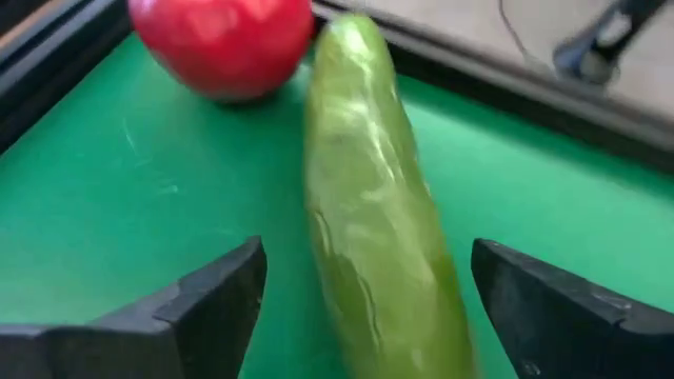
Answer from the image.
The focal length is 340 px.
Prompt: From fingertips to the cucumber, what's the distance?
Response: ~14 millimeters

